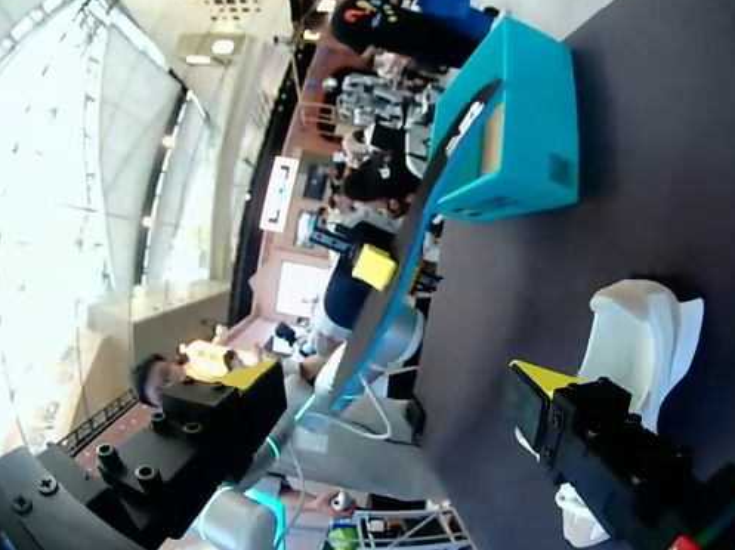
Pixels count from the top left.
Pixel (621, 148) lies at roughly 271 millimeters from the camera.
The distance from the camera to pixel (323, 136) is 6981 millimeters.
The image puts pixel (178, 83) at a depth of 4373 millimeters.
